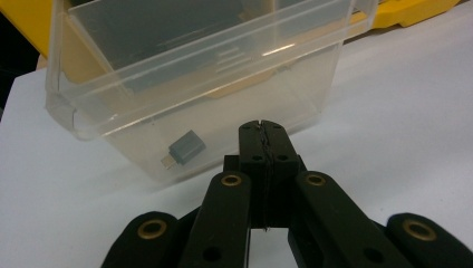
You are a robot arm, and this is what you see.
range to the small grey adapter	14.0 centimetres
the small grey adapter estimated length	2.8 centimetres
